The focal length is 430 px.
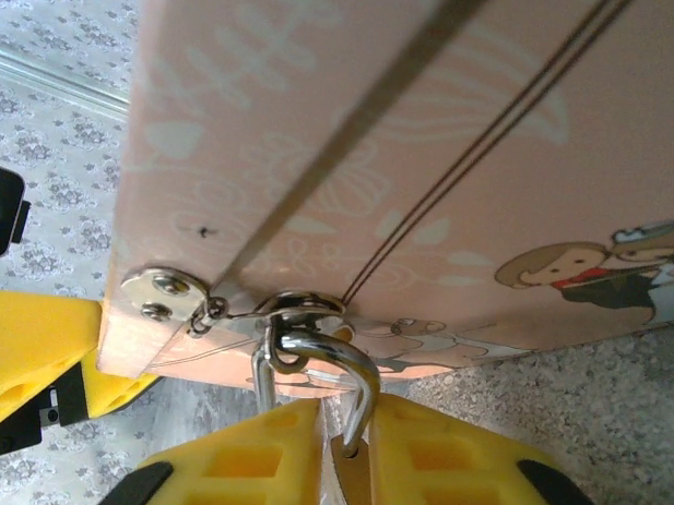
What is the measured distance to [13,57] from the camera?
684mm

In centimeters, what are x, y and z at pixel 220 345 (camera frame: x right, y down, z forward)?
(-3.0, 2.4, 10.9)

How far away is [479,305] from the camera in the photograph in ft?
0.268

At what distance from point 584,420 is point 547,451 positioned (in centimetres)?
1.1

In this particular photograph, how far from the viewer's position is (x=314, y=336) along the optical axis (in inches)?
3.23

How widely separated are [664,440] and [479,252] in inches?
1.71

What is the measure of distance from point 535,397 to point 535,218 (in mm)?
51

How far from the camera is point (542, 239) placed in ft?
0.202

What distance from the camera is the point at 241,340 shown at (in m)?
0.105

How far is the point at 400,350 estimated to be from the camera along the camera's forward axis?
0.355 ft

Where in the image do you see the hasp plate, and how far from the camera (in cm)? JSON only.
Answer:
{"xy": [161, 293], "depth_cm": 8.3}

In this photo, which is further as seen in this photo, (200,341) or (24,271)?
(24,271)

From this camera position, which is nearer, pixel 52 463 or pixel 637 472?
pixel 637 472

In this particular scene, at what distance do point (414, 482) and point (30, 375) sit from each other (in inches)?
4.97

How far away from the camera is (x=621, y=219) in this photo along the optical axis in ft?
0.184

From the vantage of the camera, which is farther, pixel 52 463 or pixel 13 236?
pixel 52 463

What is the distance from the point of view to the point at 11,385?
12.5cm

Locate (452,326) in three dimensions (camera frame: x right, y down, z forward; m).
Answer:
(0.025, 0.016, 0.092)
